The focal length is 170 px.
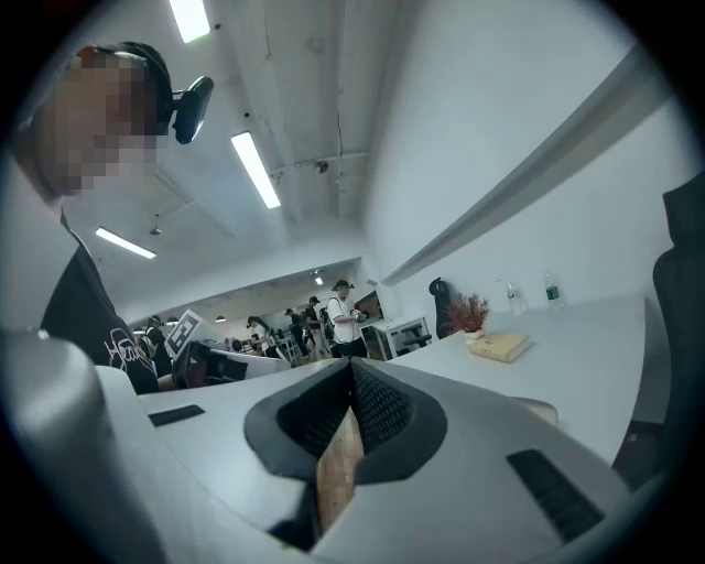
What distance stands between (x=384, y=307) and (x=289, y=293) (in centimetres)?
285.8

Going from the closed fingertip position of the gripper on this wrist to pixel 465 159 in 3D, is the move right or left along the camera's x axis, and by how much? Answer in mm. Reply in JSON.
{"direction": "right", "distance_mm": 692}

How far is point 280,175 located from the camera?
6.656ft

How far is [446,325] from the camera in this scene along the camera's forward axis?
1.400 metres

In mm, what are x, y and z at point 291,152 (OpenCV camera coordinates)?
(-827, -1679, 1829)

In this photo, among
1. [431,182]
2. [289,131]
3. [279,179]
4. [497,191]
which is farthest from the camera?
[279,179]

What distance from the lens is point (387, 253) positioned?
2491 mm

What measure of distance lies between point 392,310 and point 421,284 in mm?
1164

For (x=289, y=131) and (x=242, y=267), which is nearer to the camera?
(x=289, y=131)

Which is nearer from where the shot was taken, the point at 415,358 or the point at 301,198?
the point at 415,358

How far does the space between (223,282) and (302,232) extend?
199.1cm

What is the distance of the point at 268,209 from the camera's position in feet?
9.276

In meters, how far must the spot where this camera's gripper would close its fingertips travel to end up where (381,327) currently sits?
2.307

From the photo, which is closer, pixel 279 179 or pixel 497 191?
pixel 497 191

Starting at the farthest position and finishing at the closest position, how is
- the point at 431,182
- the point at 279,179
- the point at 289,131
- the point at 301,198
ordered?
the point at 301,198 > the point at 279,179 > the point at 289,131 > the point at 431,182

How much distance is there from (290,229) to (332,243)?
3.143 feet

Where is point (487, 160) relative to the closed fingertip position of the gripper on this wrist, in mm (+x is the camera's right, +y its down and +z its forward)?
(733, -693, 530)

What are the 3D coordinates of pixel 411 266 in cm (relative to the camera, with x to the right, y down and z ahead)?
(78.1, -16.5, 216.0)

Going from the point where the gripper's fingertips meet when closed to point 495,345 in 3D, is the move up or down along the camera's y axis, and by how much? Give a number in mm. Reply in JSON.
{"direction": "down", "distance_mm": 213}

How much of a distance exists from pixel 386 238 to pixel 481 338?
6.379ft

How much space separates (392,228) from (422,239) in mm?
644

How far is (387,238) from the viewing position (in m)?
2.320

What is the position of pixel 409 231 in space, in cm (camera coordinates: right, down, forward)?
(60.4, -50.2, 171.0)

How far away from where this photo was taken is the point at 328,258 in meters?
3.246

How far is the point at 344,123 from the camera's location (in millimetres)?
1495

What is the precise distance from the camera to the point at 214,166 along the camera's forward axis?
5.416 ft

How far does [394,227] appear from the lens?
1996 mm
